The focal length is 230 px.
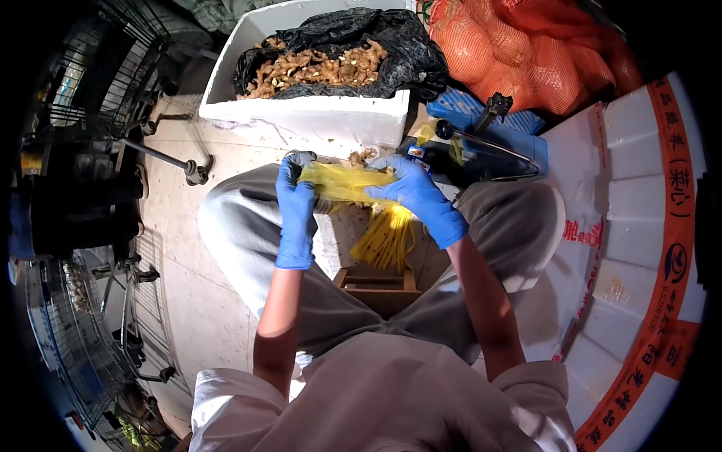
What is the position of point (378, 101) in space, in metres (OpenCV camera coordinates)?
(0.040, -0.274, 0.434)

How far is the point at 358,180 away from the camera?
13.17 inches

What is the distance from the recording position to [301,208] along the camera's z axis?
29.0cm

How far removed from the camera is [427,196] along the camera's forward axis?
0.276 m

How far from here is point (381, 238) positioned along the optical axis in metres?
0.750

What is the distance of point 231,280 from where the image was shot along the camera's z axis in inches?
13.36

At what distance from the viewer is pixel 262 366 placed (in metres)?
0.275

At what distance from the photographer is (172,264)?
2.872 ft

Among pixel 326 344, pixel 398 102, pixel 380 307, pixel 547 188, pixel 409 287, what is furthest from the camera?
pixel 409 287

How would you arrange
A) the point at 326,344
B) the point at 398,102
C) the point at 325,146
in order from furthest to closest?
the point at 325,146 > the point at 398,102 > the point at 326,344

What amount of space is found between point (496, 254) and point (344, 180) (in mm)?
250

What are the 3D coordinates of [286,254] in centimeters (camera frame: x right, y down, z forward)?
(-9.4, 3.0, 28.7)

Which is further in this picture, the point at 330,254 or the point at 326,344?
the point at 330,254

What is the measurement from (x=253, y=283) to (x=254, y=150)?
648 millimetres

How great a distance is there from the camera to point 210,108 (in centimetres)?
49.1

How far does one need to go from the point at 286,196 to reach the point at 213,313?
0.921 metres

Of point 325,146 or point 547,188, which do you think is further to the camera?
point 325,146

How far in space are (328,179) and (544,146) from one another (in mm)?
529

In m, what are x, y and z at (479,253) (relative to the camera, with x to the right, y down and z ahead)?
(0.160, 0.030, 0.278)

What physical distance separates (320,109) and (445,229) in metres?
0.387

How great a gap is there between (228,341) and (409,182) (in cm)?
104.0

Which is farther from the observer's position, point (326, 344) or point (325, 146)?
point (325, 146)

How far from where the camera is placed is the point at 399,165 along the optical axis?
30.5cm
